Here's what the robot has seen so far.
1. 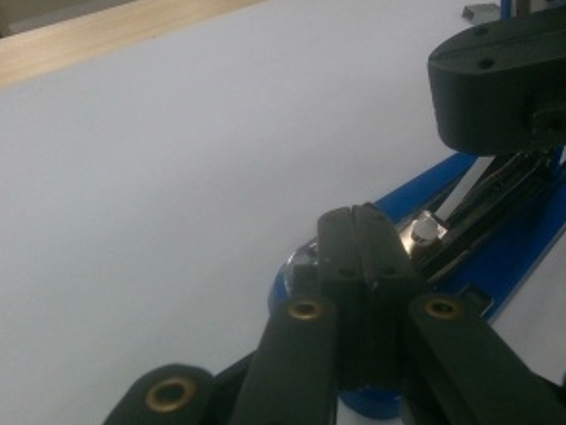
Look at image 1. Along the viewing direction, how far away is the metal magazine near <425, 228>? The metal magazine near <425, 228> sits 11.1 cm from the camera.
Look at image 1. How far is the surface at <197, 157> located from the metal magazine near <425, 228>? The distance from the surface at <197, 157> to the metal magazine near <425, 228> is 10.8 cm.
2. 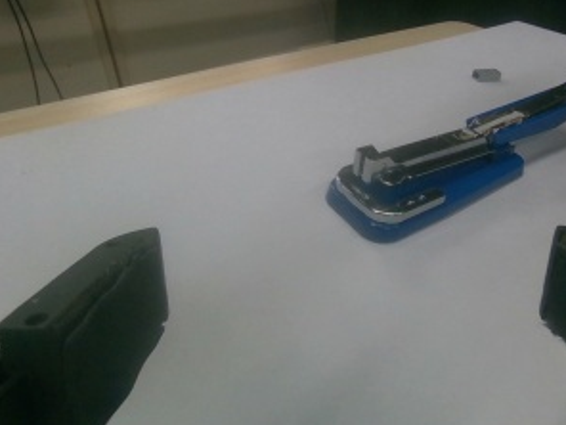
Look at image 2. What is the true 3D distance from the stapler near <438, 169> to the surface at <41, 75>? The stapler near <438, 169> and the surface at <41, 75> are 132.9 cm apart.
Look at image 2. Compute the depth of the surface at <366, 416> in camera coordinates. The range from the camera to the surface at <366, 416> is 15.1 cm.
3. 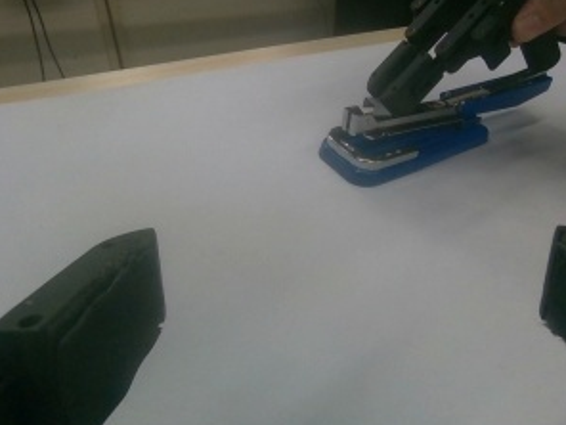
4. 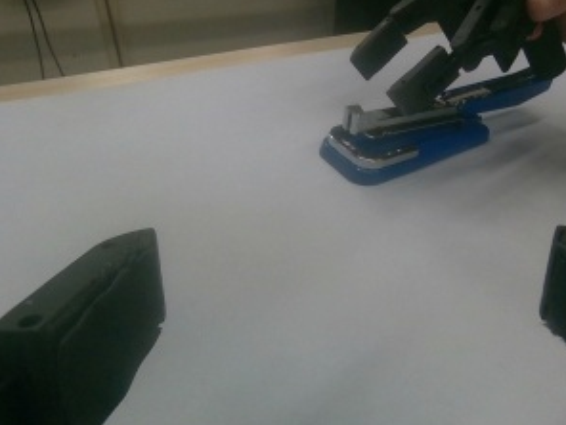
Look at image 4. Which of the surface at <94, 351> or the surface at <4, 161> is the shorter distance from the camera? Comparing the surface at <94, 351> with the surface at <4, 161>, the nearer to the camera is the surface at <94, 351>.
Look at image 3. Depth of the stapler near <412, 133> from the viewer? The camera is separated from the stapler near <412, 133> by 28.5 cm.
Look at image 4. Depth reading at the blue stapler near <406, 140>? The depth of the blue stapler near <406, 140> is 28.3 cm.
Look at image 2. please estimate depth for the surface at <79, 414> The depth of the surface at <79, 414> is 6.4 cm.
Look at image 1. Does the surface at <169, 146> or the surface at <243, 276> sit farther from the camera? Of the surface at <169, 146> and the surface at <243, 276>, the more remote from the camera is the surface at <169, 146>.
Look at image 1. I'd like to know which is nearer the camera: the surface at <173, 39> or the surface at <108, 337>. Of the surface at <173, 39> and the surface at <108, 337>, the camera is closer to the surface at <108, 337>.
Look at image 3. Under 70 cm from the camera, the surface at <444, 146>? yes
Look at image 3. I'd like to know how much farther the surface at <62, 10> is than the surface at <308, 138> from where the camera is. Depth-wise, the surface at <62, 10> exceeds the surface at <308, 138> by 92.5 cm.
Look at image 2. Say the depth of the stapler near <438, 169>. The distance from the camera to the stapler near <438, 169> is 23.6 cm.
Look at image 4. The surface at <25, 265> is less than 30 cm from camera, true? yes
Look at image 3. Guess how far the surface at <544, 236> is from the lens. The distance from the camera to the surface at <544, 236> is 23.4 cm.
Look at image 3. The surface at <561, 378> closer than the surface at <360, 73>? yes
